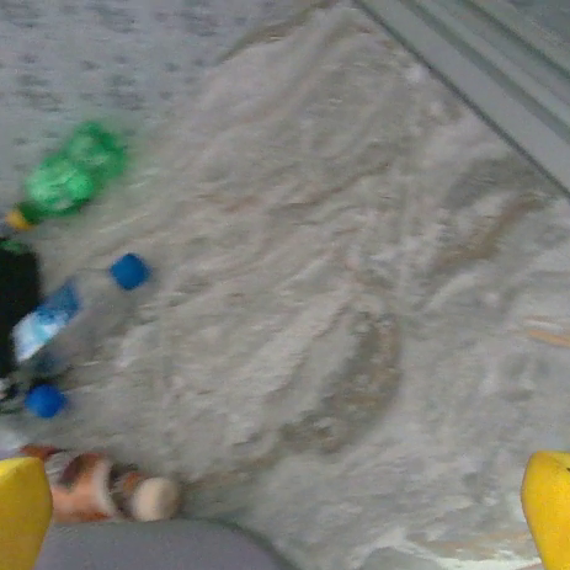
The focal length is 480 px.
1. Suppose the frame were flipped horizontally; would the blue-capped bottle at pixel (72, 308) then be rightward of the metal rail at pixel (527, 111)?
yes
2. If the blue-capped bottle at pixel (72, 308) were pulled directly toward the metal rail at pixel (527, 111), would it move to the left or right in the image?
right
